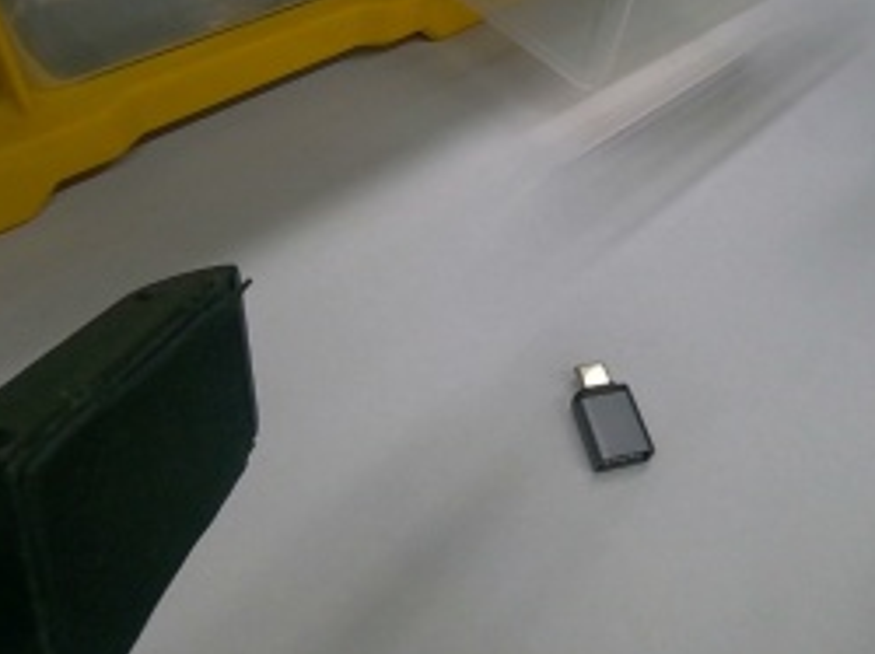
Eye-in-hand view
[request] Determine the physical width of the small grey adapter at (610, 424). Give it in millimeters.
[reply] ~14 mm.
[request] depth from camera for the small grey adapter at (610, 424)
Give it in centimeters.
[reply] ~17.7 cm.
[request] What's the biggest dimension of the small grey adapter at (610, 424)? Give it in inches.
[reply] ~1.0 in.
